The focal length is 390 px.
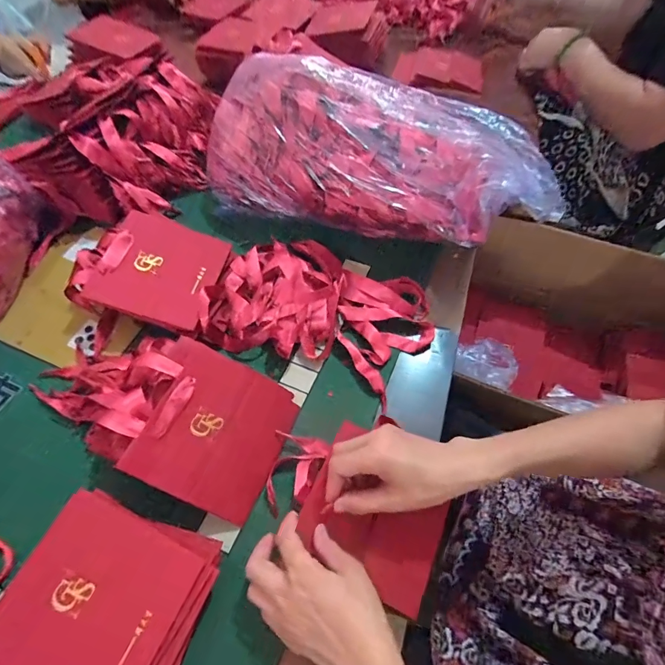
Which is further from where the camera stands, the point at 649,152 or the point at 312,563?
the point at 649,152

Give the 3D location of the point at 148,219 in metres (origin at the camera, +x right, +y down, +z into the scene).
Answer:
(-0.245, -0.151, 0.523)

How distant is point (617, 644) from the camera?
34.2 centimetres

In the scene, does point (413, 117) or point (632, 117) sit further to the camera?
point (632, 117)

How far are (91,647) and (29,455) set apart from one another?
0.931ft

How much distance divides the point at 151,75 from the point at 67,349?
441mm

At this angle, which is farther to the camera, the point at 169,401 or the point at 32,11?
the point at 32,11

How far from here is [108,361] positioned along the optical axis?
0.470 meters

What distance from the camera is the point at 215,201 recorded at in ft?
1.970

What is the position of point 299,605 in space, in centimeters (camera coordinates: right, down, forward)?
(-2.6, 21.3, 30.7)

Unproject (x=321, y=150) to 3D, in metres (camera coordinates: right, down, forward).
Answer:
(-0.013, -0.227, 0.490)

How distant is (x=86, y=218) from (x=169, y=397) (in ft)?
1.324

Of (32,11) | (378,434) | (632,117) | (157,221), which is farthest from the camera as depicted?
(32,11)

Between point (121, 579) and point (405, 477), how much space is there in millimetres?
262

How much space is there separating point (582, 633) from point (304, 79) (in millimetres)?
662

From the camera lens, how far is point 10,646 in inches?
12.44

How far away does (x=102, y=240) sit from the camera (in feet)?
1.736

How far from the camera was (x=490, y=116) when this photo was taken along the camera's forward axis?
20.78 inches

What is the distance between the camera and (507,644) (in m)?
0.405

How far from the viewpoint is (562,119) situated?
2.656 ft

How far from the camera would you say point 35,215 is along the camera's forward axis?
0.542 m

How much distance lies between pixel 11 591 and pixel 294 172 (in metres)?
0.516

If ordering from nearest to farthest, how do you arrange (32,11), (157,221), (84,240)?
(157,221) < (84,240) < (32,11)
